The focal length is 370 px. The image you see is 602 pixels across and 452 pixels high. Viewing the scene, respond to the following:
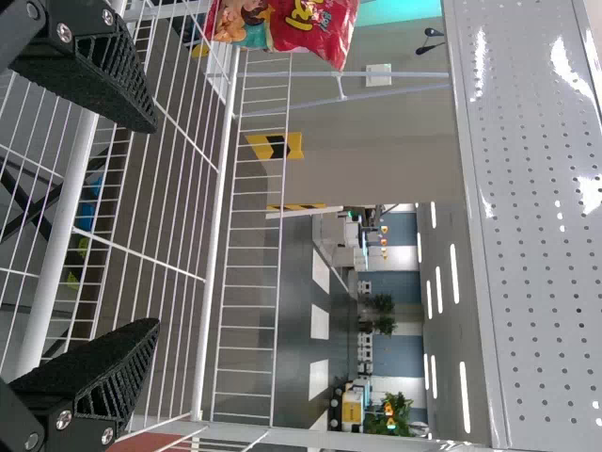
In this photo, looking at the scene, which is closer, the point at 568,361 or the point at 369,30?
the point at 568,361

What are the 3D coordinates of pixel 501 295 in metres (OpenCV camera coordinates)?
(0.230, 0.084, 0.432)

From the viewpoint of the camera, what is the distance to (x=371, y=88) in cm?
175.3

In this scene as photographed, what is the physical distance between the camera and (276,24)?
0.542 meters

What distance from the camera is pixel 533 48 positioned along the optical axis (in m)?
0.524

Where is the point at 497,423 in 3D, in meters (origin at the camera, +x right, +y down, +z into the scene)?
(0.206, 0.214, 0.393)

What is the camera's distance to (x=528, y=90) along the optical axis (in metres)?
0.507

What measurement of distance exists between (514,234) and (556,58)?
0.270m

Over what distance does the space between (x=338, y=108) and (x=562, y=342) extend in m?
1.508

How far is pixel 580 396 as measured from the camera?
39.0cm

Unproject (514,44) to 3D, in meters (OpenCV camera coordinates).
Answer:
(0.302, -0.260, 0.532)

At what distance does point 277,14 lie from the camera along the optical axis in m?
0.534

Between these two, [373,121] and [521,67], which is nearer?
[521,67]

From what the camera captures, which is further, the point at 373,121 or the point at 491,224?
the point at 373,121

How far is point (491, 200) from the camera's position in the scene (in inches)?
18.47

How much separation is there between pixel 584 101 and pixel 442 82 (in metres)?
1.302

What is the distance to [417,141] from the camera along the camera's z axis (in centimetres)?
163.5

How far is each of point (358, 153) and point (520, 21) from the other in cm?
120.0

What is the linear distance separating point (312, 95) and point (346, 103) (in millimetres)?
180

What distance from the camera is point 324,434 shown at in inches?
16.44

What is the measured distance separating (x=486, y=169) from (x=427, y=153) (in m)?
1.281
